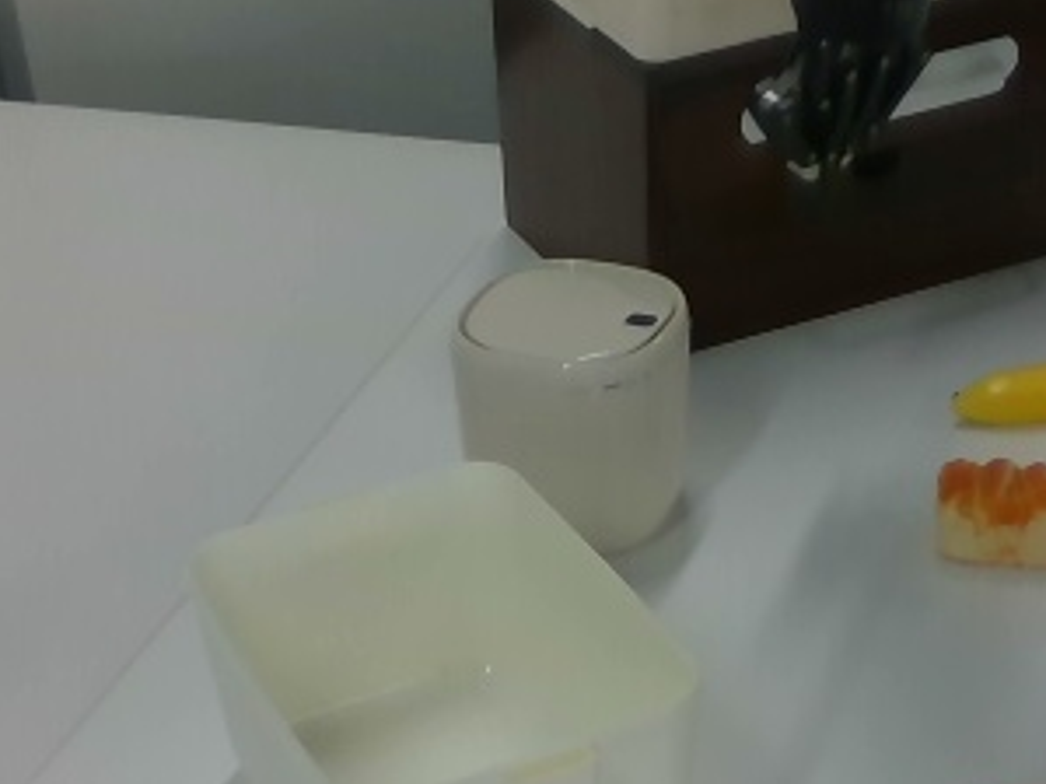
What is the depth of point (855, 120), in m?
1.210
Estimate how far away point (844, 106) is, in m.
1.182
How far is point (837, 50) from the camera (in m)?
1.153
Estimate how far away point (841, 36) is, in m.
1.146
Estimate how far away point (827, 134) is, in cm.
120.6
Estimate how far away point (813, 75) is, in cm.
115.7
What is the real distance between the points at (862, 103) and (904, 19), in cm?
7.8
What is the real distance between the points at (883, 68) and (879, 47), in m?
0.011
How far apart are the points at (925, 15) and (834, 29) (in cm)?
5.0
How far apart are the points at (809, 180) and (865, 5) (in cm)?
13.6
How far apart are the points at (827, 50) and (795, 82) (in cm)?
2.4
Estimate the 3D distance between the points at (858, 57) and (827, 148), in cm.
6.3
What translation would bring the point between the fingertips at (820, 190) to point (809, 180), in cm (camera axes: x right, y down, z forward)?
-0.9, -0.2, -1.9
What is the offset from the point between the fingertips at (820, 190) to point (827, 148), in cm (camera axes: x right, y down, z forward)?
-0.3, -1.5, -4.4
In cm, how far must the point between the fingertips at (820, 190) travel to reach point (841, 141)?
4.7
